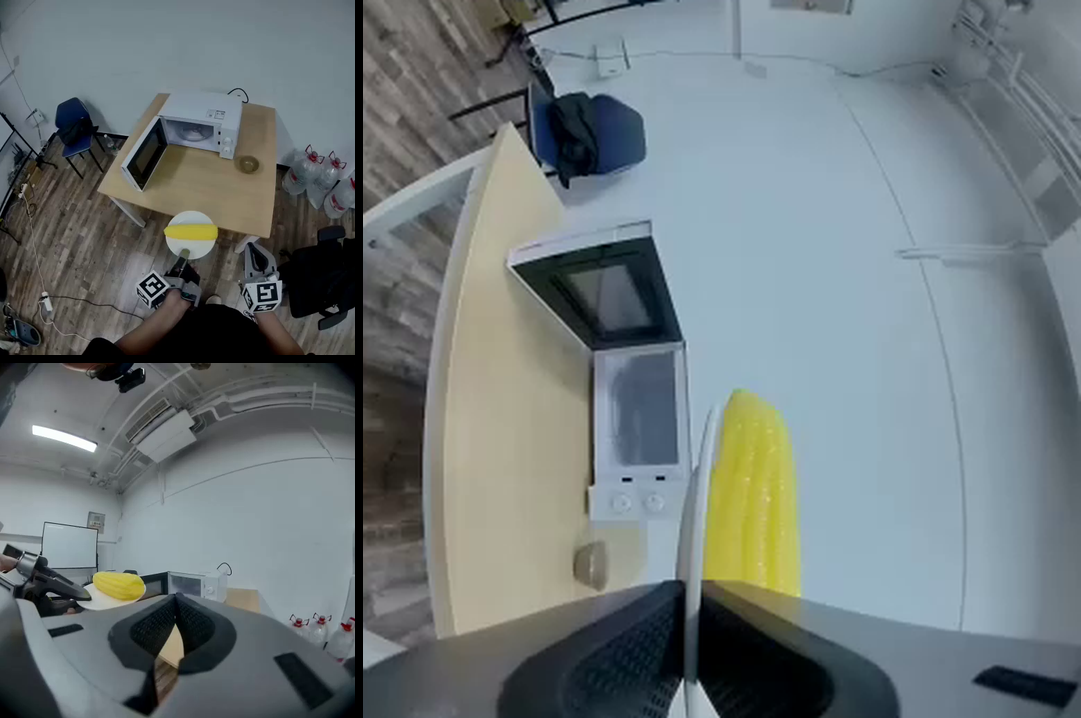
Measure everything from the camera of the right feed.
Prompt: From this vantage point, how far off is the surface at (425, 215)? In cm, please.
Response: 86

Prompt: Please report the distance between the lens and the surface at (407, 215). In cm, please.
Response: 46

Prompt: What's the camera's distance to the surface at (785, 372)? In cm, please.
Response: 126

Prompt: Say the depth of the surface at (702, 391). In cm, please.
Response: 123

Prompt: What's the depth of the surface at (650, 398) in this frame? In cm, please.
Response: 72

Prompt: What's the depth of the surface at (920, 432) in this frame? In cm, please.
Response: 118

